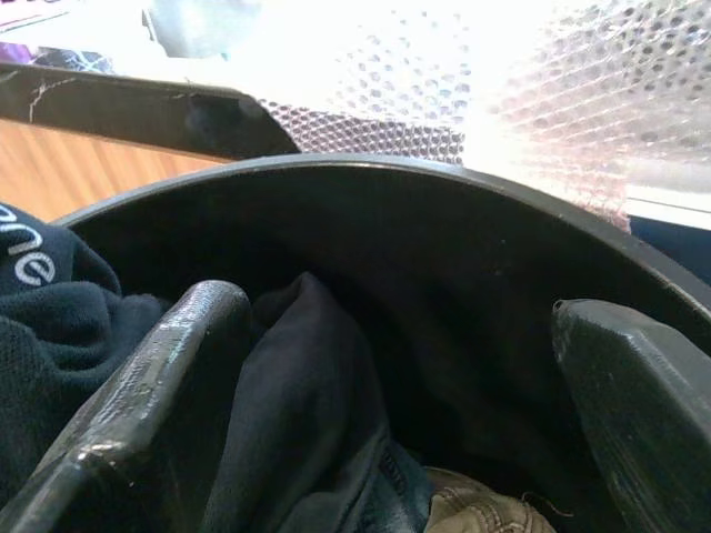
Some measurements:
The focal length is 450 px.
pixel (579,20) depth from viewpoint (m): 0.196
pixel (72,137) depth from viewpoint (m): 0.676
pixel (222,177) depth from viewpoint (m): 0.190
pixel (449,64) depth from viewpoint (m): 0.224
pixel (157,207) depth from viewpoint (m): 0.192
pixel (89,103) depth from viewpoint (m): 0.610
